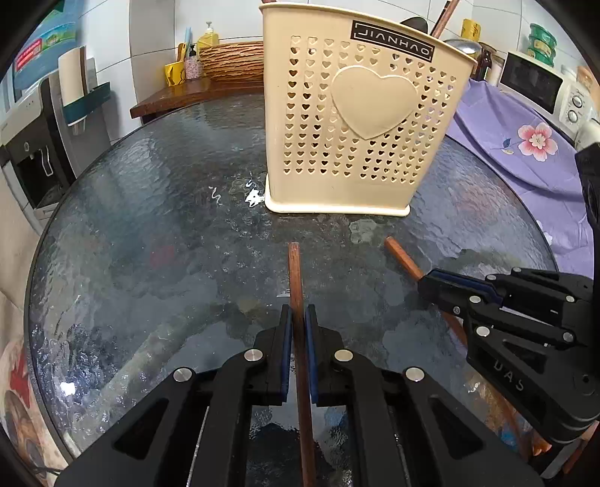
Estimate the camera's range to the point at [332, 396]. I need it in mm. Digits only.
66
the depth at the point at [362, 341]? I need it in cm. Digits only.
13
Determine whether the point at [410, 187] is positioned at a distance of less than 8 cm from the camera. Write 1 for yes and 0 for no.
0
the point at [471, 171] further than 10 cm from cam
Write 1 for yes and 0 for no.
1
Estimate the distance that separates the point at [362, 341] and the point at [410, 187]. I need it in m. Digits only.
0.13
